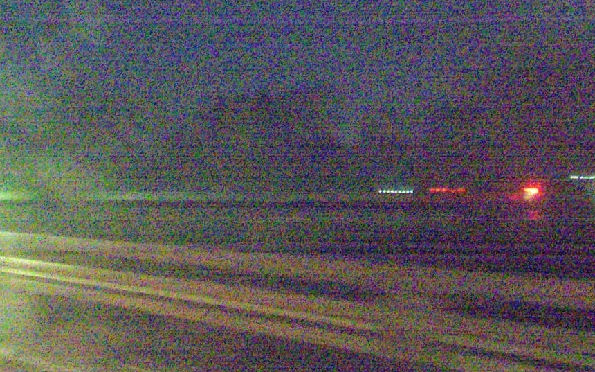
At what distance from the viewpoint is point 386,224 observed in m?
25.3

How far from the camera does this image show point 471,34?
756cm

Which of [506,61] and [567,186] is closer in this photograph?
[506,61]

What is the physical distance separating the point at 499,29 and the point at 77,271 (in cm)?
821

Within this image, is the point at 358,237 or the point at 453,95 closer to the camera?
the point at 453,95

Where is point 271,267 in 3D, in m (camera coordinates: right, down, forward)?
(-0.47, 1.42, 12.52)

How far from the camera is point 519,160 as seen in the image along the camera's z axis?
851 centimetres

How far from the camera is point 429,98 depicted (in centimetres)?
947

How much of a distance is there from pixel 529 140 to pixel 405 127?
230 cm

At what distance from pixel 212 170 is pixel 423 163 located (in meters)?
69.7

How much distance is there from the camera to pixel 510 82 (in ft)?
25.2

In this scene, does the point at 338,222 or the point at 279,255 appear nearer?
the point at 279,255

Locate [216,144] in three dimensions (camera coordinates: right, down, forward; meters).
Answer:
(-9.11, -4.58, 77.83)

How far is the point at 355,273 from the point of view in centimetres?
1204

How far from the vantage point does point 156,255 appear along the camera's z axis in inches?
575

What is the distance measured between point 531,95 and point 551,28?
1.12m

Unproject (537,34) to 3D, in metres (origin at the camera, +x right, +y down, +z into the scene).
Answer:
(2.67, -1.63, 7.65)

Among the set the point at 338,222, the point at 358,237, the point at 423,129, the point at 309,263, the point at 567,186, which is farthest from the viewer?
the point at 338,222

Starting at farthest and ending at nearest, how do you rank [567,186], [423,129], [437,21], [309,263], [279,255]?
1. [279,255]
2. [309,263]
3. [423,129]
4. [567,186]
5. [437,21]

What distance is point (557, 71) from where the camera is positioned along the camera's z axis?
794 cm

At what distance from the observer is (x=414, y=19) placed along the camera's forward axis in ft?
24.4

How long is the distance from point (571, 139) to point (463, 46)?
1.41m

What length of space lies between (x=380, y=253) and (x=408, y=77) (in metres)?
6.79
